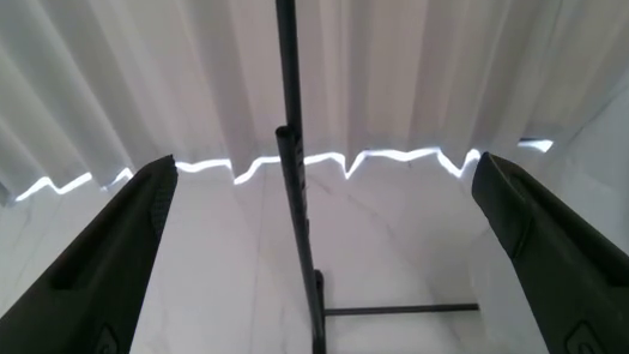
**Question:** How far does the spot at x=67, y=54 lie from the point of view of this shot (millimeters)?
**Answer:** 1143 mm

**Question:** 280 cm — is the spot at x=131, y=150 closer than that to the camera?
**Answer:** yes

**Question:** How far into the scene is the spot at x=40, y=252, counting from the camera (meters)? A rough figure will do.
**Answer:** 1.32 m

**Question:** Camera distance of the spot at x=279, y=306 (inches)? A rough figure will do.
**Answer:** 46 in

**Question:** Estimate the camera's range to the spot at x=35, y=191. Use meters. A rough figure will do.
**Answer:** 1.52 m

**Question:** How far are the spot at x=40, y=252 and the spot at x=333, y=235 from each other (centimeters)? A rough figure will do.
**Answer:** 105 cm

